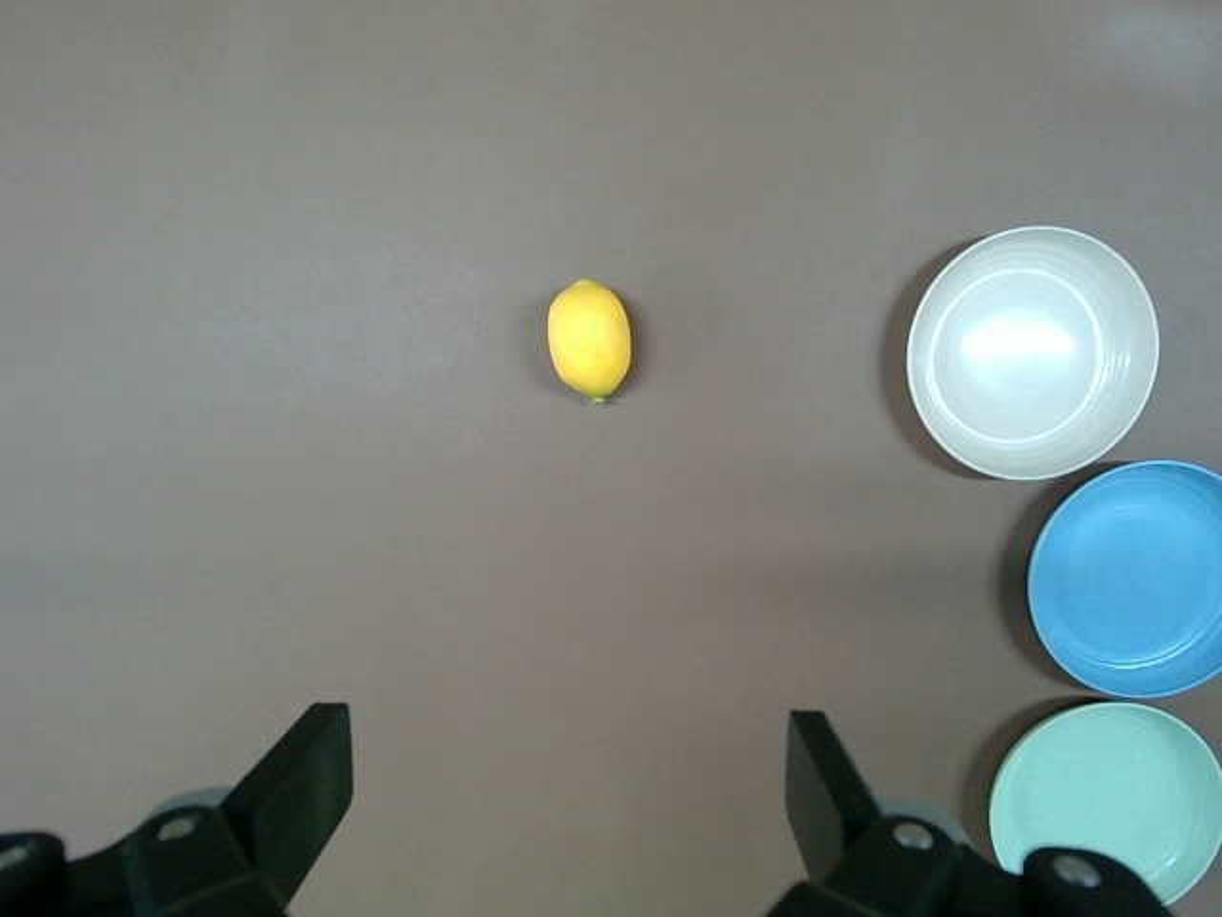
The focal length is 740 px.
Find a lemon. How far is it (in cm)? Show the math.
Location: (587, 319)
Endpoints: (589, 279), (589, 396)
Span in pixels = 396 - 279 = 117 px
Real span: about 8.6 cm
Distance from the camera = focal length * real span / span in pixels = 740 * 8.6 / 117 = 54.4 cm
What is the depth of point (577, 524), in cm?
61.7
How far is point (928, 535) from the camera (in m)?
0.616
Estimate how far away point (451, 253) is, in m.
0.594
